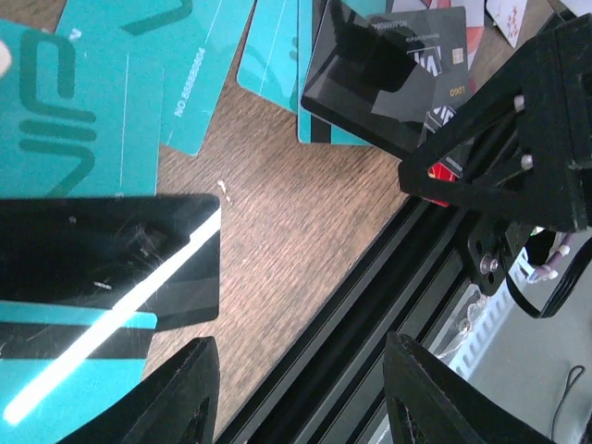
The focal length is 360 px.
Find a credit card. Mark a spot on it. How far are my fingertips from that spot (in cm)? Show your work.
Where the fingertips would meet: pixel (302, 357), depth ≈ 9.5 cm
Credit card: pixel (80, 108), depth ≈ 11.6 cm
Ahead = object depth - fingertip depth = 11.6 - 9.5 = 2.1 cm
Right of the fingertips ≈ -7.2 cm
Down from the fingertips ≈ -7.2 cm
Total distance = √(ahead² + right² + down²) = √(2.1² + (-7.2)² + (-7.2)²) = 10.4 cm
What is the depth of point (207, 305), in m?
0.153
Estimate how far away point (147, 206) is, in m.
0.133
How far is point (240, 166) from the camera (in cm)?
15.3
